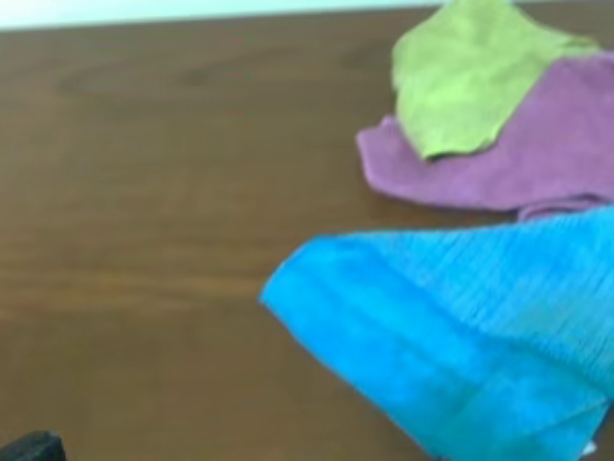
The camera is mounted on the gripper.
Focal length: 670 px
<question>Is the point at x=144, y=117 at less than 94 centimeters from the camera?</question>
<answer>Yes</answer>
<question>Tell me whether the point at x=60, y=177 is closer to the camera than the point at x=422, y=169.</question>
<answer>No</answer>
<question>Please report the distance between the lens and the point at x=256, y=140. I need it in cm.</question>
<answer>Around 50.0 centimeters</answer>
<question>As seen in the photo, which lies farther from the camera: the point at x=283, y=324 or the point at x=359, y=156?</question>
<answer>The point at x=359, y=156</answer>
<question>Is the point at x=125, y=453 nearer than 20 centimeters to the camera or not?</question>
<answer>No</answer>
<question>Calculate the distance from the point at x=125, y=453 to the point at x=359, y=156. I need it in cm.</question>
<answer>Around 24.9 centimeters</answer>
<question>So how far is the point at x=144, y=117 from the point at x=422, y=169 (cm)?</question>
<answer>Around 23.4 centimeters</answer>
